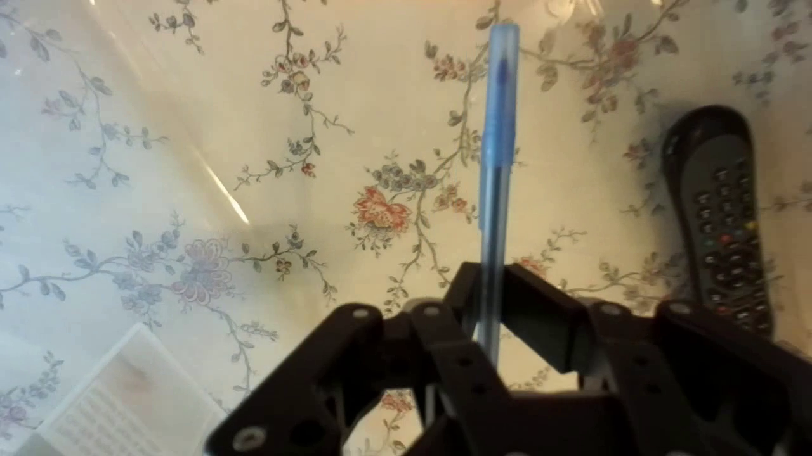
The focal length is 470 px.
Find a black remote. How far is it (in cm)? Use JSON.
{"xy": [723, 222], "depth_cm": 29.3}
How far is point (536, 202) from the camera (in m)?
0.307
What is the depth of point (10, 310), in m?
0.283
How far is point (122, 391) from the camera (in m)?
0.175
